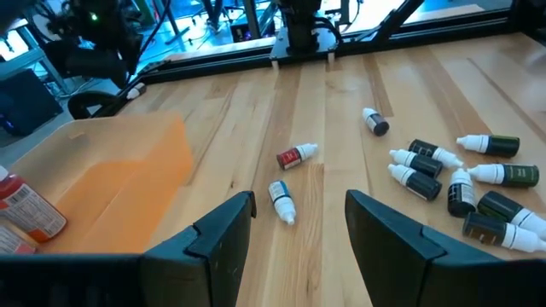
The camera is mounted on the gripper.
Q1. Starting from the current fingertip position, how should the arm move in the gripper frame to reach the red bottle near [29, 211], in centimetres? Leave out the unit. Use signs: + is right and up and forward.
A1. -26, -9, 14

